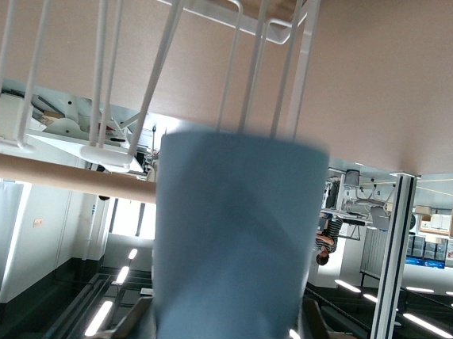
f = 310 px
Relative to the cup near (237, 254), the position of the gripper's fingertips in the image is lower.
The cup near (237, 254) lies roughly 6.9 centimetres from the fingertips.
